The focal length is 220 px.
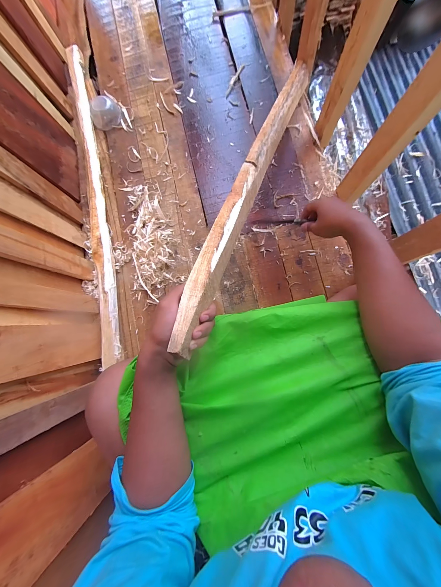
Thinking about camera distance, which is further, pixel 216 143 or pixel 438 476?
pixel 216 143

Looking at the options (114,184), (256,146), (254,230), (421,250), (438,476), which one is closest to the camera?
(438,476)

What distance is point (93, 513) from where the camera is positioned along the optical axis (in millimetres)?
412

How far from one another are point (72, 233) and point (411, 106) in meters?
0.740

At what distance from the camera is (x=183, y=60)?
26.72 inches

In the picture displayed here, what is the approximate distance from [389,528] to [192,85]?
97.6cm

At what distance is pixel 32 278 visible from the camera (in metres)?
0.447

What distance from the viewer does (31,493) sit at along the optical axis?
331mm

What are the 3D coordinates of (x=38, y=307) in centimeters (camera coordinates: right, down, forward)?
(-35.8, 2.8, 42.8)

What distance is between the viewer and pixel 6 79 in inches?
19.00

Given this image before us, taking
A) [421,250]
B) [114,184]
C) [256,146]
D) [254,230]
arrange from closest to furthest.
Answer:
[421,250] < [256,146] < [254,230] < [114,184]

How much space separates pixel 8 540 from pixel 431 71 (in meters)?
0.853

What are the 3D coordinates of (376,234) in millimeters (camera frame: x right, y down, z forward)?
(246, -93, 343)

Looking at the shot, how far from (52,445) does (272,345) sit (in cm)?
43.1

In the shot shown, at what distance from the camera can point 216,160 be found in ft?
2.020

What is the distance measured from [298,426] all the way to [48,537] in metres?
0.420

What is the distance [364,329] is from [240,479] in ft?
1.017

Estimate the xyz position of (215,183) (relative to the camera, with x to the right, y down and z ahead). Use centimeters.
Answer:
(-1.3, -30.6, 60.4)

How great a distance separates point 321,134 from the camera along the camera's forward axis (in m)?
0.587

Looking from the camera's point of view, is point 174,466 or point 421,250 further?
point 421,250

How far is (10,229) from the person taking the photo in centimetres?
40.9

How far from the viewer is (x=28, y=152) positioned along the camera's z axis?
50.1 cm

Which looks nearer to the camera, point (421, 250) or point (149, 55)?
point (421, 250)
